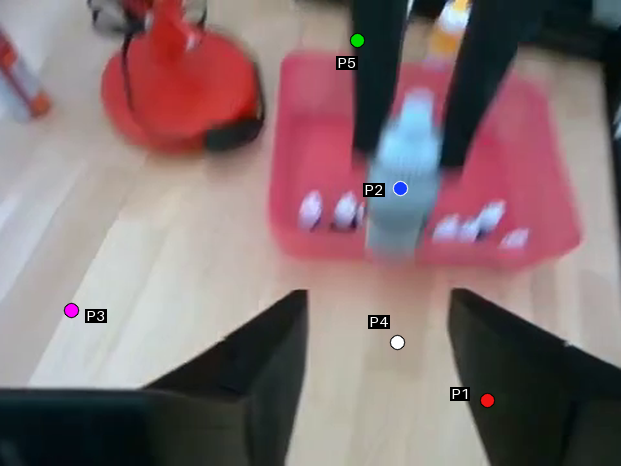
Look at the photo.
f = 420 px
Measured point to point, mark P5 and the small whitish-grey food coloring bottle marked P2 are 0.032 m apart.
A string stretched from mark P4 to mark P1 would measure 0.277 m.
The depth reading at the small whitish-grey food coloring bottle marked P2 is 0.091 m.
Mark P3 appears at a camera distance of 0.333 m.
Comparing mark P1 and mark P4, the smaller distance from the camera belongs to mark P1.
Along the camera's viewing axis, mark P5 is 0.086 m out.
